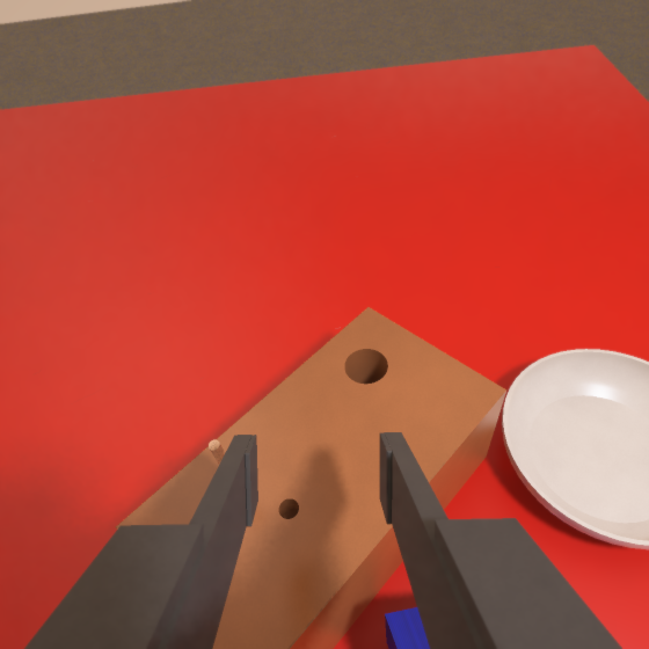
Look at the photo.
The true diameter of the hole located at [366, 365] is 22 mm.
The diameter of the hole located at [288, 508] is 9 mm.
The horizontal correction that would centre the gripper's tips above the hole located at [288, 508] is 20 mm.
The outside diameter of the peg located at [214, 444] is 4 mm.
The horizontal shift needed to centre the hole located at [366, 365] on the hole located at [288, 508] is 79 mm.
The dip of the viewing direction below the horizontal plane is 48 degrees.
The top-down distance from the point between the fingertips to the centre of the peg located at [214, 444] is 45 mm.
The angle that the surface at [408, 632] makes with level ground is 40 degrees.
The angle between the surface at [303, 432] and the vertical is 90 degrees.
